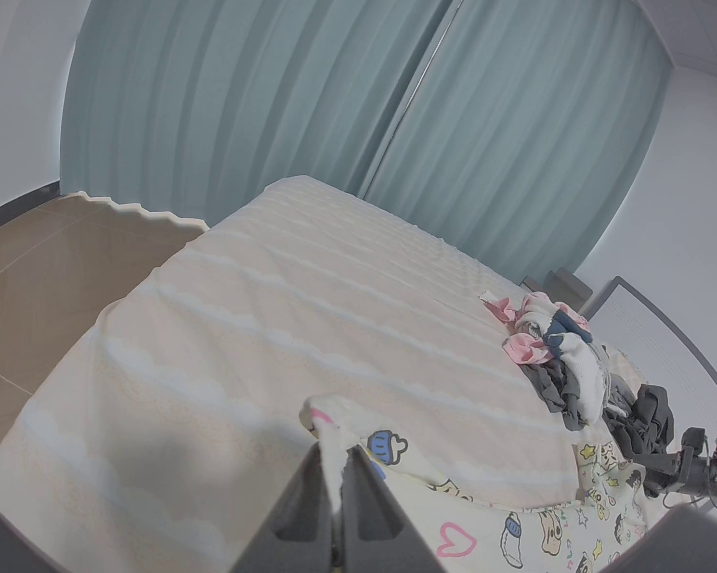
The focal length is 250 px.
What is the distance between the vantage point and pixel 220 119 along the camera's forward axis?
0.906 metres

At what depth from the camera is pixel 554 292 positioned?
1628 millimetres

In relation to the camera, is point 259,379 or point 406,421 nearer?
point 259,379

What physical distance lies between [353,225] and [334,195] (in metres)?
0.313

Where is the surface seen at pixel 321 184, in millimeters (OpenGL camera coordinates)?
(-139, 401, -940)

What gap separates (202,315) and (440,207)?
1.272 metres

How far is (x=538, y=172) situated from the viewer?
46.72 inches

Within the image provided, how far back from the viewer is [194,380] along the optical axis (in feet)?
0.442

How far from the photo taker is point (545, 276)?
1618 mm

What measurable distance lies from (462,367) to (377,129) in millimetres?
1064

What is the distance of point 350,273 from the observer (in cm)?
37.4

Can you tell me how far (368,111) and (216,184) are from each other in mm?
769

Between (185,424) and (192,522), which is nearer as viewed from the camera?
(192,522)

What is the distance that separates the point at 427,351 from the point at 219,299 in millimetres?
235

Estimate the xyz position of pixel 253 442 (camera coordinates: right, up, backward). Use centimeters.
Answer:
(-6.1, -9.1, -12.1)

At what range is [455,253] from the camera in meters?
0.959

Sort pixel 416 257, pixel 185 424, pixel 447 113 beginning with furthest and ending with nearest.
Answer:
pixel 447 113 > pixel 416 257 > pixel 185 424

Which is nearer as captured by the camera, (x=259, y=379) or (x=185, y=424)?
(x=185, y=424)

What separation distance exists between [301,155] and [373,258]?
83.4 cm

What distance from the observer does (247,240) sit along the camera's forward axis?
32.3cm

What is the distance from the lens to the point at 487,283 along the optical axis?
80.6cm

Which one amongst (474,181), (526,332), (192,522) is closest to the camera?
(192,522)

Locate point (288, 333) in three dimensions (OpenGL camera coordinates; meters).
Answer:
(-0.062, -0.041, -0.213)
